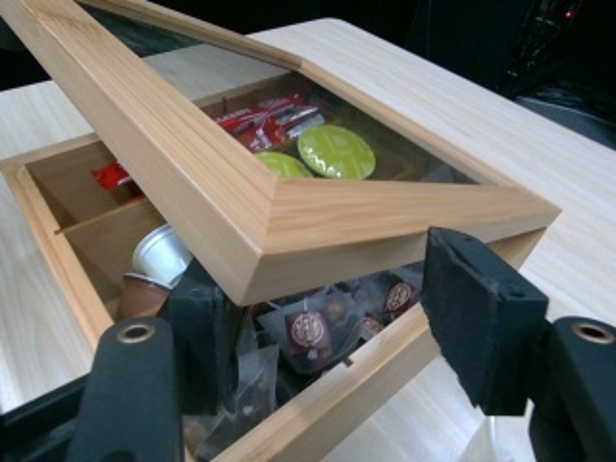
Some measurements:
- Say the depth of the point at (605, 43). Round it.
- 1.67m
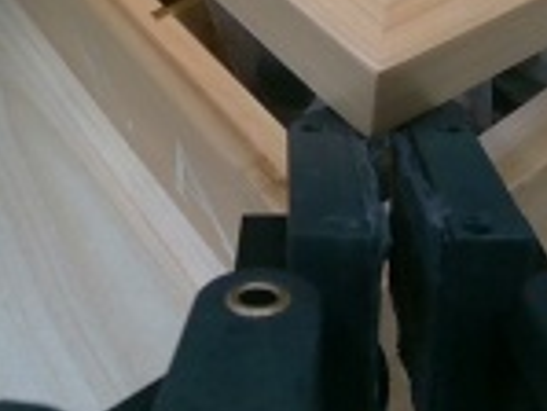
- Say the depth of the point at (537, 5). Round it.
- 0.09m
